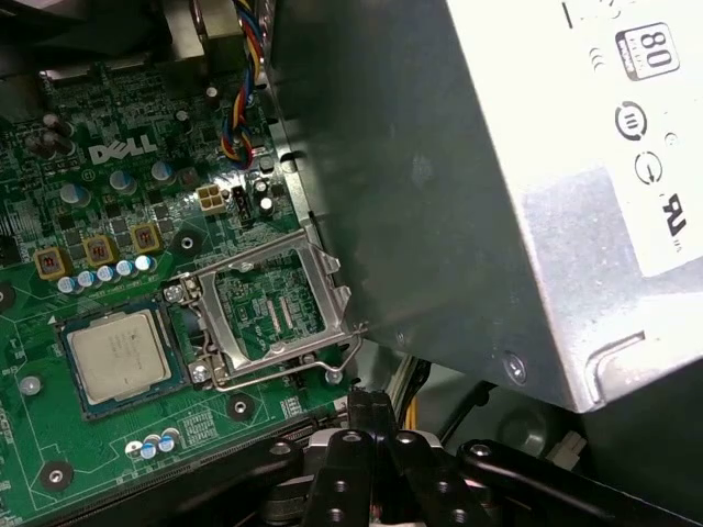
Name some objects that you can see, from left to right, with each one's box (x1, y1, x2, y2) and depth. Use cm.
green computer motherboard: [0, 65, 346, 525]; 18.7 cm
multicolored wire cable: [221, 0, 264, 170]; 14.0 cm
silver metal power supply: [271, 0, 703, 412]; 6.6 cm

